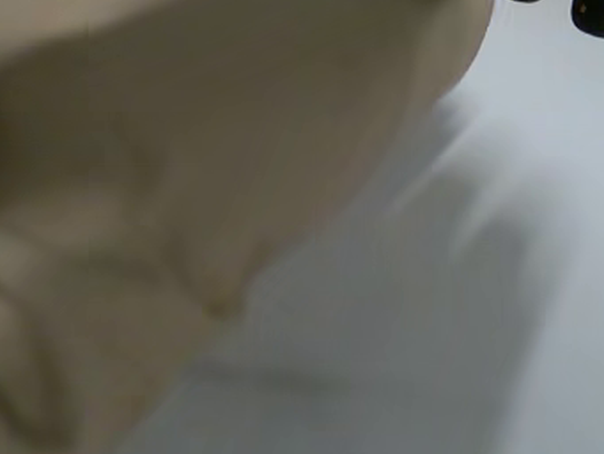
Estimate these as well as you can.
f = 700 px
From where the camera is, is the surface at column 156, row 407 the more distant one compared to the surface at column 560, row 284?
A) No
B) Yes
A
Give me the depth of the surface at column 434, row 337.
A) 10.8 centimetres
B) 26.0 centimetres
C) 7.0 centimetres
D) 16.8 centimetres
D
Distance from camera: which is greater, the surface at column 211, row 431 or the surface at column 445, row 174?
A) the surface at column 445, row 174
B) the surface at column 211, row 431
A
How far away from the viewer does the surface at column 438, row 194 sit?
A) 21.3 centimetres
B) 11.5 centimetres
A
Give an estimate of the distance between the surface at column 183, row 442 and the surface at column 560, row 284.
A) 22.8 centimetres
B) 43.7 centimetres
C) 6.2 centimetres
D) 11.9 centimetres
D
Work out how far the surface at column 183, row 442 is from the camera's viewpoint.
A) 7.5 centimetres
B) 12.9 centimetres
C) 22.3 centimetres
B
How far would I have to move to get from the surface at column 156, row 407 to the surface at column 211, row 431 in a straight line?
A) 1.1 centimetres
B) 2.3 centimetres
A
